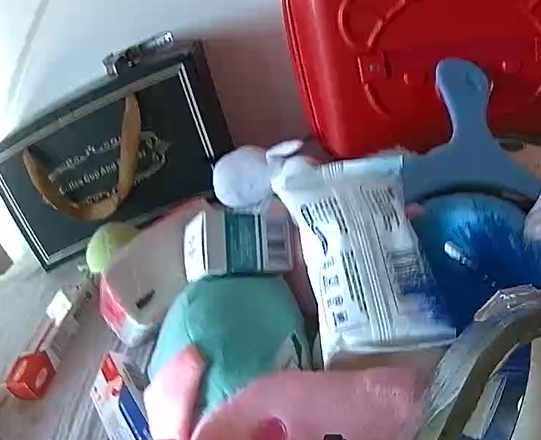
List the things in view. A black box or bag with a ribbon handle, a red case, plush-looking items, small cartons, a white packet and some blue items.
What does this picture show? It shows a cluttered pile of soft toys, small cartons and a white plastic packet, with a black gift box or bag and a red case behind them.
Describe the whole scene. Soft, plush-looking items in pink and teal are heaped together on a greyish surface, with small cartons and a white printed packet among them. A black box or bag with a tan ribbon handle stands at the back left, and a bright red case is at the back right. Blue items sit on the right side, near a curved clear or shiny object in the foreground.
Now determine: the point near (467, 138) or point (323, 96), which is farther from the camera? point (323, 96)
Estimate, in the real 3D scene, the distance from the point near (467, 138) to the black gift box near (111, 162). [metres] A rough figure will do. Just the number. 0.37
Work out whether point (251, 203) or the red toy suitcase near (428, 22) is the more distant one. point (251, 203)
What's the 3D distance the red toy suitcase near (428, 22) to point (70, 262)? [metres] A rough figure will do. Just the number. 0.49
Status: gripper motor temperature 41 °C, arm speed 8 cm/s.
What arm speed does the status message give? The arm speed is 8 cm/s.
